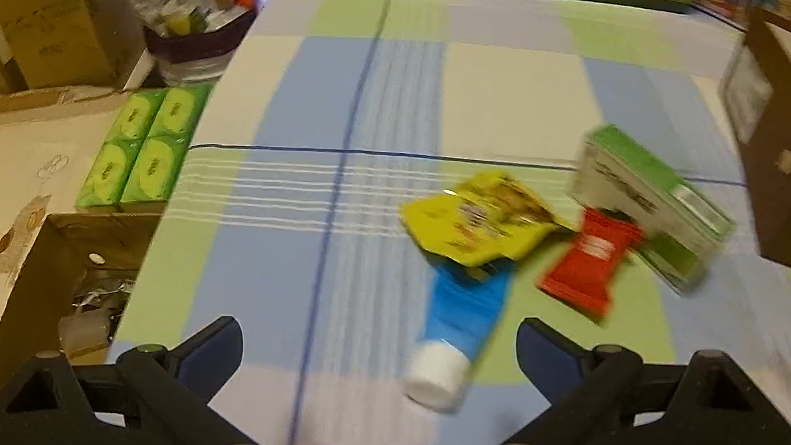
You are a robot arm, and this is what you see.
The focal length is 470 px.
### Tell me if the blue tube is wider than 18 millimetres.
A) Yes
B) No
A

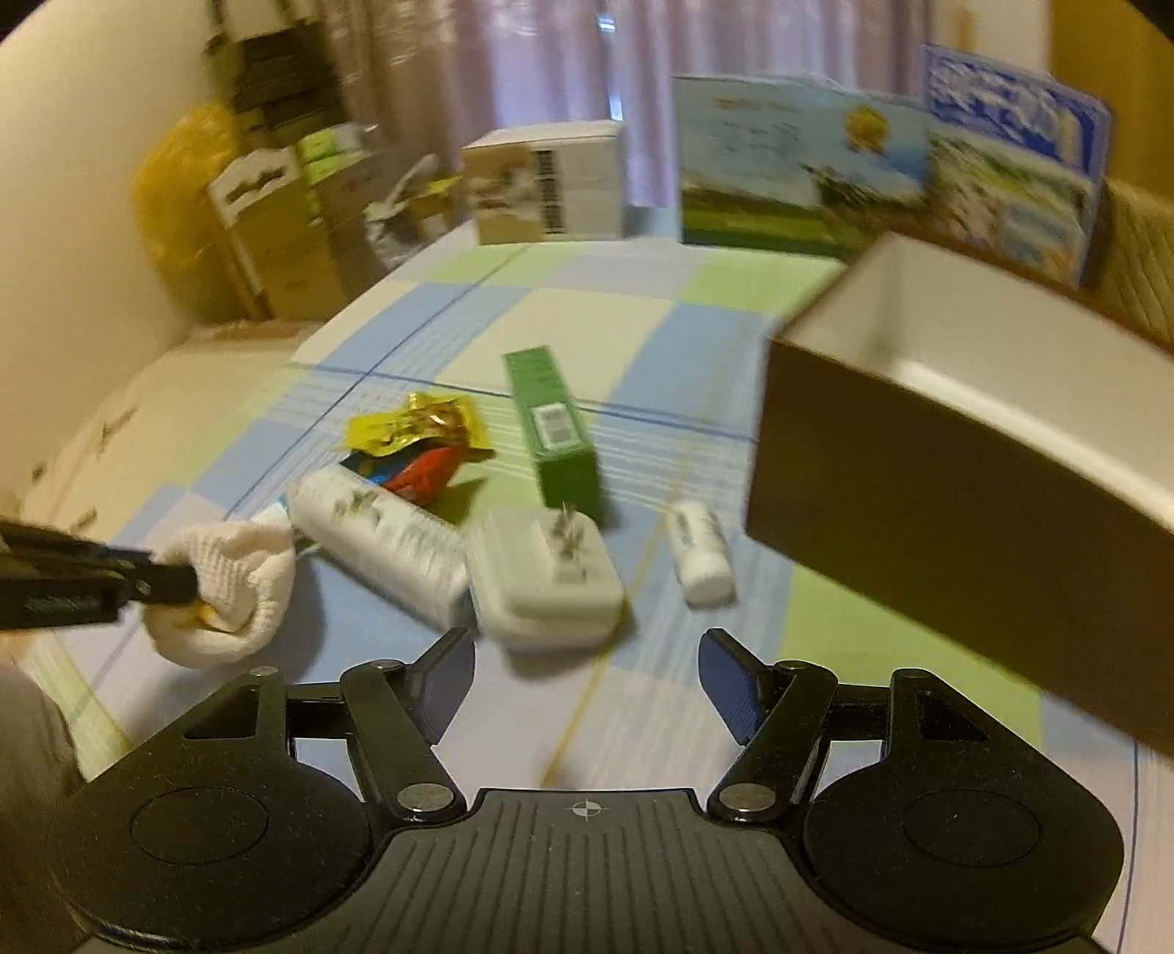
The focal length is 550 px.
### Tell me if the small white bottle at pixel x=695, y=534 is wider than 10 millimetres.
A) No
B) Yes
B

